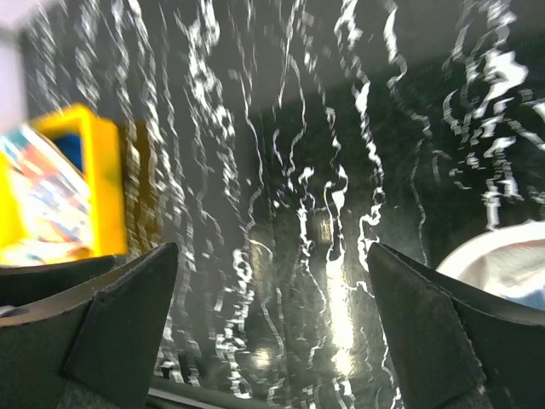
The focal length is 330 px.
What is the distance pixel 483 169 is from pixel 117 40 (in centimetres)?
57.3

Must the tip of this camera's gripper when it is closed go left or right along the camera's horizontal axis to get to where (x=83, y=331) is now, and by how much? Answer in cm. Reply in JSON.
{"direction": "left", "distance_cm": 4.3}

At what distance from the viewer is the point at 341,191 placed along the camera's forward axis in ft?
1.21

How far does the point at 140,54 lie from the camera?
1.716ft

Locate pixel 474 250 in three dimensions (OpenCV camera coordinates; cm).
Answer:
(13.9, 2.9, 23.1)

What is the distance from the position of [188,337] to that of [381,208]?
34.4cm

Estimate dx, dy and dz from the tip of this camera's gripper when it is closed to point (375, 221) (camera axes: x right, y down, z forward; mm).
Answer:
(106, -5, 203)

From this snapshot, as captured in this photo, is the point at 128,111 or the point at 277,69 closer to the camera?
the point at 277,69

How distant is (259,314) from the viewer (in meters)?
0.43

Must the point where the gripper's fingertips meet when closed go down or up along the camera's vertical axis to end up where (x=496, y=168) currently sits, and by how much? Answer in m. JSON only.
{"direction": "up", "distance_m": 0.055}

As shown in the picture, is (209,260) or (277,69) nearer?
(277,69)

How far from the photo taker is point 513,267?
8.95 inches

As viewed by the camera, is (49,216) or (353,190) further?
(49,216)

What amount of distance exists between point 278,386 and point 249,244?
185 millimetres

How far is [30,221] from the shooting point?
55.7 cm

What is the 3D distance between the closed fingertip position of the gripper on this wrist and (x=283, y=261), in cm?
26.5

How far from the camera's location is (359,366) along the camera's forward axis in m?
0.37

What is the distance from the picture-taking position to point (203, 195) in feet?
1.54

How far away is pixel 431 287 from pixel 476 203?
25.6 centimetres

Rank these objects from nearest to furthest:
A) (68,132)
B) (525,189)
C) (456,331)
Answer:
(456,331), (525,189), (68,132)

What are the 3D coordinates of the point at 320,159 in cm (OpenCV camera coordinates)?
(5.1, -5.5, 38.0)

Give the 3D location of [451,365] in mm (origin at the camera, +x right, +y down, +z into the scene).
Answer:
(43, 39, 81)

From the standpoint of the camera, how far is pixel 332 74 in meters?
0.37

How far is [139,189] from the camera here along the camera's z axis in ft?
1.76

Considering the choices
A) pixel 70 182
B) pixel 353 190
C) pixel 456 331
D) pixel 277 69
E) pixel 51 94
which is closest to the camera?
pixel 456 331

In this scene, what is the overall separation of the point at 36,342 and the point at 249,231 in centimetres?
37.1

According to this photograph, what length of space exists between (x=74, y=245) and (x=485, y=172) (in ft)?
1.89
